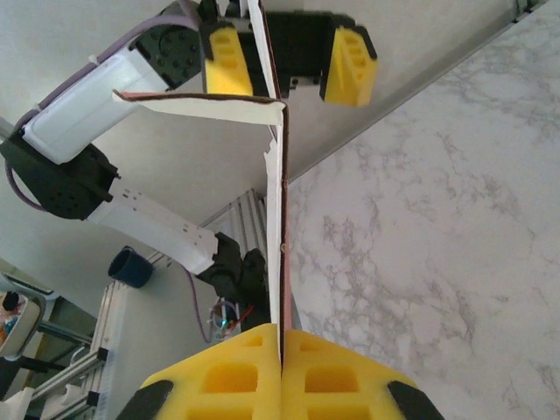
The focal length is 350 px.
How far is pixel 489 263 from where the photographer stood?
0.456m

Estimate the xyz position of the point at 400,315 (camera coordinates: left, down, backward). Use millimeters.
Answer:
(-171, 146, -487)

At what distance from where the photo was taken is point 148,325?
0.832 metres

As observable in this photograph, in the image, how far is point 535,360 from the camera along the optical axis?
1.215 ft

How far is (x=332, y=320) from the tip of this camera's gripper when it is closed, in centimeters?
48.1

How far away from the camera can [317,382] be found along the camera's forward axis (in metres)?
0.072

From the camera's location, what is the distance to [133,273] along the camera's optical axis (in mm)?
908

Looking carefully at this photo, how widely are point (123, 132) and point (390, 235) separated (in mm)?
589

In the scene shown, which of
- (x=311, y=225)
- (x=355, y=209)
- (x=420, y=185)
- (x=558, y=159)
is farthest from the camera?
(x=311, y=225)

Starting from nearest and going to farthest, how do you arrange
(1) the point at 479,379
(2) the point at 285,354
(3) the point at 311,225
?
1. (2) the point at 285,354
2. (1) the point at 479,379
3. (3) the point at 311,225

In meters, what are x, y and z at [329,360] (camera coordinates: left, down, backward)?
(-0.010, 0.031, -0.072)

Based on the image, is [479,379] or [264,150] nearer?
[479,379]

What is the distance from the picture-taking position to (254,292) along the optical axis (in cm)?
64.8

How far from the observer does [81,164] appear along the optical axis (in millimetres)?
438

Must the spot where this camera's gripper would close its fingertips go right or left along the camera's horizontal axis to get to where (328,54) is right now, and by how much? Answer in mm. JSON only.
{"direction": "right", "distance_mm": 39}

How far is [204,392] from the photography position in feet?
0.204

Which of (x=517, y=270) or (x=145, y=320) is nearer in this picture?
(x=517, y=270)

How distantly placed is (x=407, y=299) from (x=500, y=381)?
144 millimetres

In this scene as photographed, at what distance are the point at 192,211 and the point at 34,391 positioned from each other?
640 mm

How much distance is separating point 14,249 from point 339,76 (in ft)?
6.760

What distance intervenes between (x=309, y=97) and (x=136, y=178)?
44.9 centimetres

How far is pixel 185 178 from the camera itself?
847mm

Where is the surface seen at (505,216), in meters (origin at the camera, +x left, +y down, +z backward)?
(-0.316, 0.005, -0.478)

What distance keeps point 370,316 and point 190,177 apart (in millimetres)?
546

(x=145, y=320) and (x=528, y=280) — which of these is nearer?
(x=528, y=280)

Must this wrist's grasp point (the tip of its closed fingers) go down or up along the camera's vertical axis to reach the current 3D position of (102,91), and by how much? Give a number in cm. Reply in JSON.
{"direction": "up", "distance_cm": 16.3}

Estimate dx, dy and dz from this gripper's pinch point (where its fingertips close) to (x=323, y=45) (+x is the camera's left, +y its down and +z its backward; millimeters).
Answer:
(-35, -173, -186)
